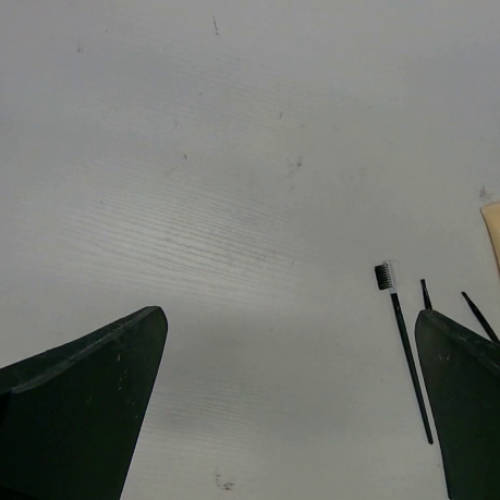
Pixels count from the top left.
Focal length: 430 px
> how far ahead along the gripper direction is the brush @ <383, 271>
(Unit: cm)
15.9 centimeters
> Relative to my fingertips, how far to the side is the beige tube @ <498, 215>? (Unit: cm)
19.2 centimeters to the right
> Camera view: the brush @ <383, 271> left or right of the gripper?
right
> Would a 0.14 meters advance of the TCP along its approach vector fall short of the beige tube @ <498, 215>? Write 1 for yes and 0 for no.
1
